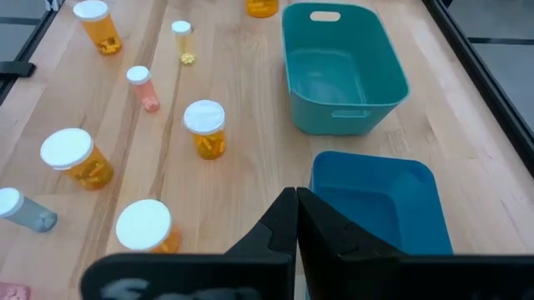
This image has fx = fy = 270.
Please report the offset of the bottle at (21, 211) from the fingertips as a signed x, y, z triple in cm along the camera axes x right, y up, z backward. [-23.5, -3.6, -13.4]
